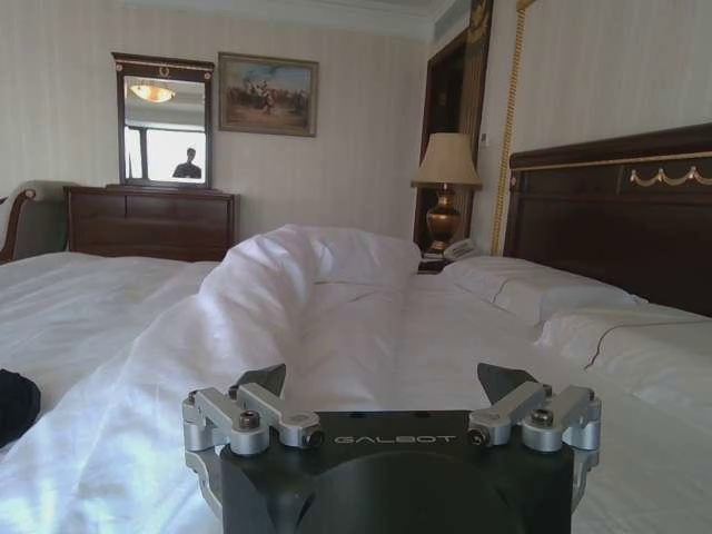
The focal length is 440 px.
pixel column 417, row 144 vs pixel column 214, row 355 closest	pixel column 214, row 355
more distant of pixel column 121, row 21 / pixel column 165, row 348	pixel column 121, row 21
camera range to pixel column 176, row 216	3.2 meters
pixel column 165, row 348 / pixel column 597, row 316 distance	1.1 meters
